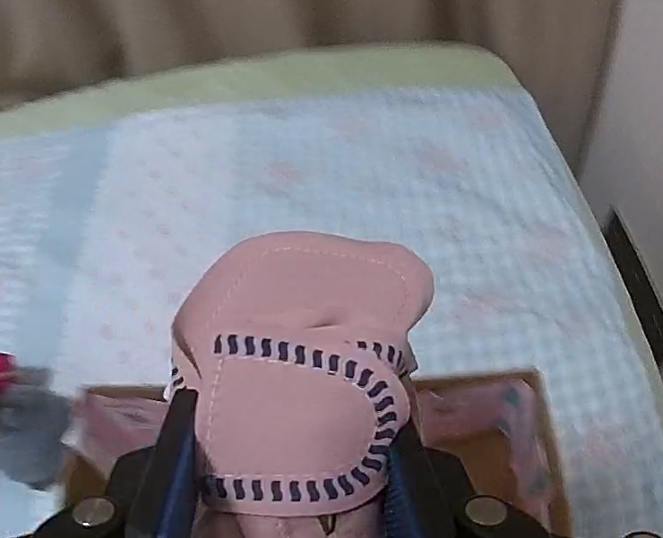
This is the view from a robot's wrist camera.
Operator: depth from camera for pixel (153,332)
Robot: In this image, the depth of pixel (153,332) is roughly 18.9 in.
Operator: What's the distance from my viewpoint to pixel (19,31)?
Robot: In this image, the depth of pixel (19,31) is roughly 26.9 in.
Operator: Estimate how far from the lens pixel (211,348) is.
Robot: Pixel (211,348) appears at a camera distance of 4.5 in.
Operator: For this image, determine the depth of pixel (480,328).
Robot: The depth of pixel (480,328) is 17.8 in.
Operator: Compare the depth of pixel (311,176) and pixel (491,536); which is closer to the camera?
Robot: Of pixel (311,176) and pixel (491,536), nearest the camera position is pixel (491,536).
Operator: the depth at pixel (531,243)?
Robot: Judging by eye, pixel (531,243) is 19.9 in from the camera.
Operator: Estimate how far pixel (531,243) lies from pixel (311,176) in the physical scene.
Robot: A straight line from pixel (311,176) to pixel (531,243) would be 9.4 in long.
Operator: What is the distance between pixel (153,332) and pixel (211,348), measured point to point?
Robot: Measured in 3D, the distance from pixel (153,332) to pixel (211,348) is 15.4 in.
